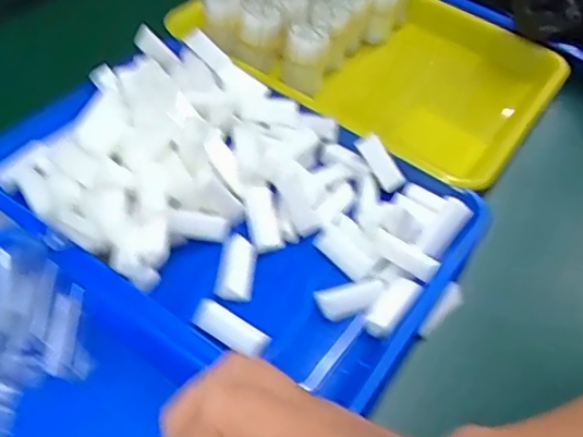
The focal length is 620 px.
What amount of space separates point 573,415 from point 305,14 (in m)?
0.376

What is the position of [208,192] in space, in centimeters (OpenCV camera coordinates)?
(-6.0, -1.9, 44.3)

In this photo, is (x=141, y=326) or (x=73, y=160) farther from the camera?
(x=73, y=160)

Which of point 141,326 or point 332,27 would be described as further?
point 332,27

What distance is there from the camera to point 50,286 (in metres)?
0.385

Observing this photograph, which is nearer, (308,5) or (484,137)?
(308,5)

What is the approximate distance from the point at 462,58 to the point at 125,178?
0.395 m

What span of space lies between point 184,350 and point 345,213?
0.173 meters

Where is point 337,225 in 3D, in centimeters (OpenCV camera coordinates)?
(3.4, 0.5, 46.0)

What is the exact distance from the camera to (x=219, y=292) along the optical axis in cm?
42.3

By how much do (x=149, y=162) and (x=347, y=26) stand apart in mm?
243

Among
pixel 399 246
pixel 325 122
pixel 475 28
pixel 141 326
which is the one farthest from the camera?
pixel 475 28

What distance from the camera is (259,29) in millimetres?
549

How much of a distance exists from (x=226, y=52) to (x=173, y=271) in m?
0.222

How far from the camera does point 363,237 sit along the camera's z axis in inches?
18.02

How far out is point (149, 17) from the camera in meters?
1.377

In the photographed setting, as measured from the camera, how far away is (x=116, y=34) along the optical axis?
1421 mm

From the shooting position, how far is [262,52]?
55.9 centimetres

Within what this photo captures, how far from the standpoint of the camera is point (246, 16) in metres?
0.546

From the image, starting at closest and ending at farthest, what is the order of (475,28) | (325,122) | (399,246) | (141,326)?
(141,326), (399,246), (325,122), (475,28)

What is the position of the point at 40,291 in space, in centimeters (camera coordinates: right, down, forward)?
(-15.9, 4.6, 38.2)

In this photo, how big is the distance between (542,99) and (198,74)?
0.352 metres

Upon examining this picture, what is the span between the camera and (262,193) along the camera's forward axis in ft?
1.509
